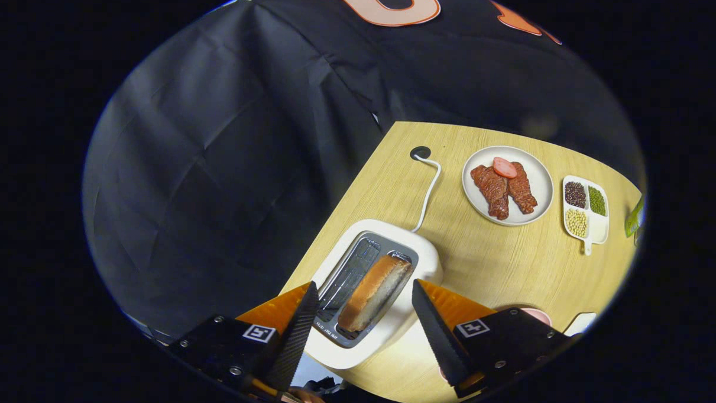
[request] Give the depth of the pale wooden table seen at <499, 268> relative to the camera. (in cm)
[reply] 24.6
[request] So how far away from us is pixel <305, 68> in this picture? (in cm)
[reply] 58.1
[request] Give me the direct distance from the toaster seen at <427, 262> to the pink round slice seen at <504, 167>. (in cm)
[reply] 30.6
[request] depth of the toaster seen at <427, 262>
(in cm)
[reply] 16.9
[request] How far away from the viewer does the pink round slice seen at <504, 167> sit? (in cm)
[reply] 30.6
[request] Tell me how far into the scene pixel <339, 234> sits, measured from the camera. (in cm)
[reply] 46.2
